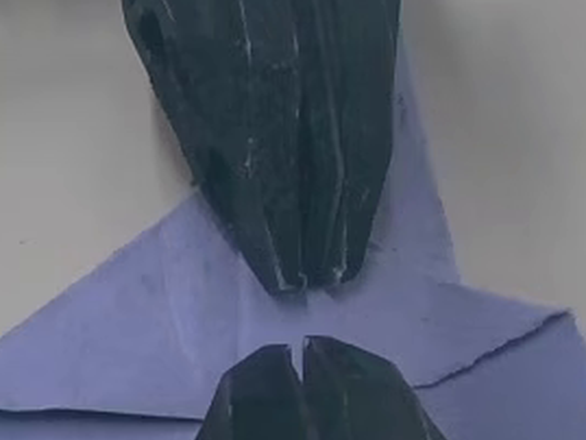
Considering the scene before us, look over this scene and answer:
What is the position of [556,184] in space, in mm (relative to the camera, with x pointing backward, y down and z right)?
(-125, -5, 37)

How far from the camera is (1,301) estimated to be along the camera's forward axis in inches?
4.15

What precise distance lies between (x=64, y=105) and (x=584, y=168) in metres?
0.08

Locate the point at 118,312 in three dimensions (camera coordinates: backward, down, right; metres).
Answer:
(-0.106, 0.012, -0.022)

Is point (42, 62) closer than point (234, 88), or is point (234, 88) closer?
point (234, 88)

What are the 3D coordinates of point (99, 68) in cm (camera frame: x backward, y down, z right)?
(-13.5, -2.4, -3.1)

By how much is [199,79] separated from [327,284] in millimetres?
30

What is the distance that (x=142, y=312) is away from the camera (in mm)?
106

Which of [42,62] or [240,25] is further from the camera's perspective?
[42,62]

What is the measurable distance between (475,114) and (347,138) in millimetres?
37

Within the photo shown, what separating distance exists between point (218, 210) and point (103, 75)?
3.8 cm

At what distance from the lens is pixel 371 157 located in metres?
0.10

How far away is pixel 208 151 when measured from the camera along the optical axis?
0.337 ft

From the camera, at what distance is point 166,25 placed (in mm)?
98

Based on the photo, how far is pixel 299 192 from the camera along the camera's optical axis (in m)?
0.10

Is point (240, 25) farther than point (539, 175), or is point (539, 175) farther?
point (539, 175)

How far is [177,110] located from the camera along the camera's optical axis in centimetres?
10.5

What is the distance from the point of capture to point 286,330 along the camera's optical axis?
0.342ft

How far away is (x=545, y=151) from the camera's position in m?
0.13

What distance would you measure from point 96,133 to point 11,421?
47 millimetres
